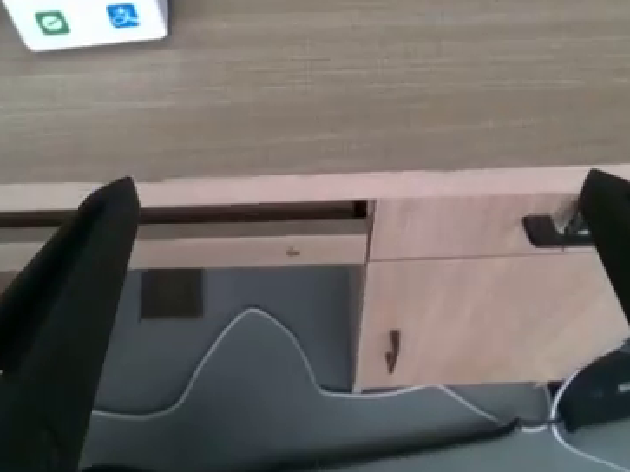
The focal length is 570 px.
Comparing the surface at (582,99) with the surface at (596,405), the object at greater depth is the surface at (596,405).
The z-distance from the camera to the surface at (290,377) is 0.981 m.
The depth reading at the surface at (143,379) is 0.986 m.
